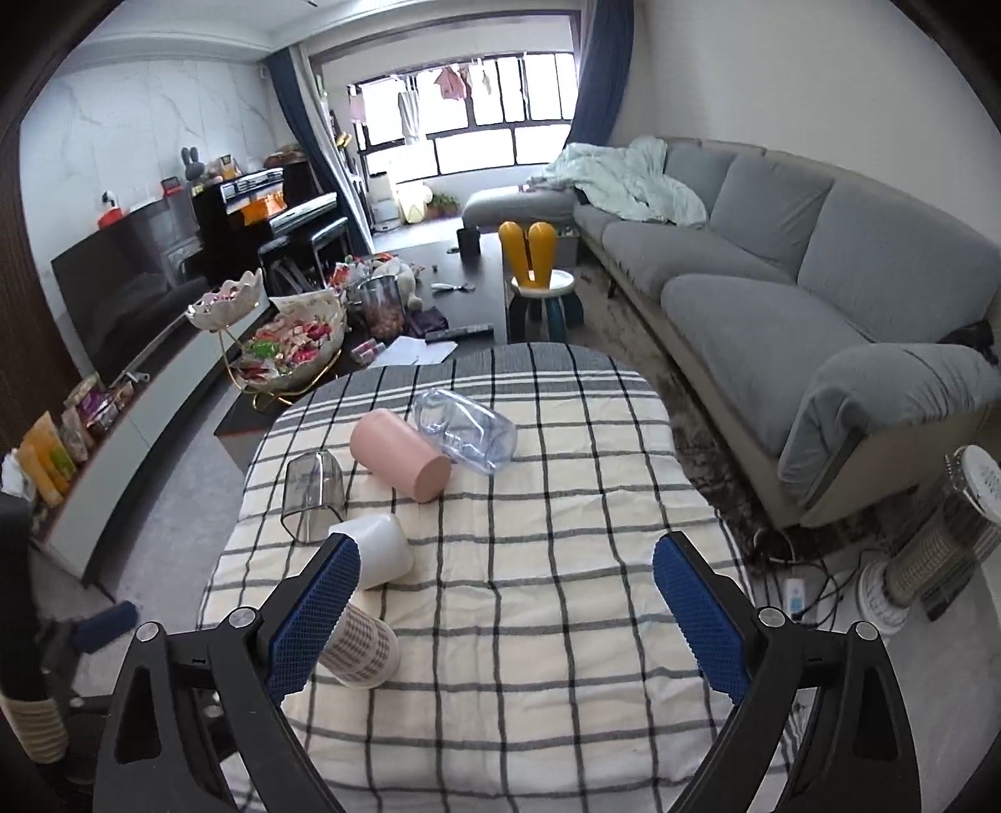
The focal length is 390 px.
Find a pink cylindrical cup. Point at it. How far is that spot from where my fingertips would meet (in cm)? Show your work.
Where the fingertips would meet: at (509, 536), depth ≈ 12.9 cm
Pink cylindrical cup: at (387, 444), depth ≈ 40.0 cm
Forward = object depth - fingertip depth = 40.0 - 12.9 = 27.1 cm
Right of the fingertips ≈ -12.8 cm
Down from the fingertips ≈ -2.2 cm
Distance = √(forward² + right² + down²) = √(27.1² + (-12.8)² + (-2.2)²) = 30.1 cm
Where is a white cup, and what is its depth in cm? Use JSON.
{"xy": [383, 548], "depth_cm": 31.5}
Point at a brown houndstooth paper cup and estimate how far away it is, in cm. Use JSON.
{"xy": [360, 656], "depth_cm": 24.3}
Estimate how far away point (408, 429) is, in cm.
41.4
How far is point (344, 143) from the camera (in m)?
2.958
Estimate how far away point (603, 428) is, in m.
0.468
